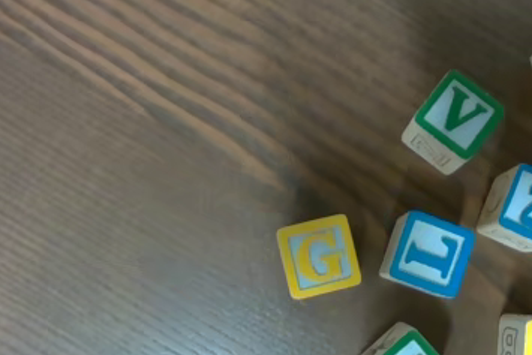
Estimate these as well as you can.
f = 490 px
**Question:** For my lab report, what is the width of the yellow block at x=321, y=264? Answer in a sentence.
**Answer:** The real-world width of the yellow block at x=321, y=264 is close to 1.2 inches.

